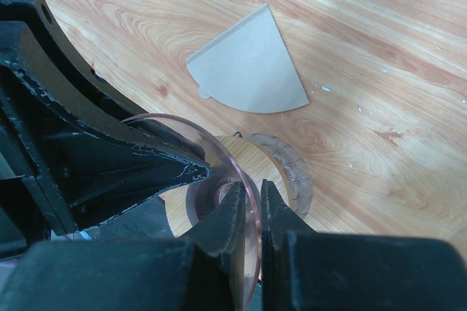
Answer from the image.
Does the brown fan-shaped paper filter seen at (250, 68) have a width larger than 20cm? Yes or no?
No

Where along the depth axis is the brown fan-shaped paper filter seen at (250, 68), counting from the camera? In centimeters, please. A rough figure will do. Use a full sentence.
Seen from the camera, the brown fan-shaped paper filter seen at (250, 68) lies at a depth of 30cm.

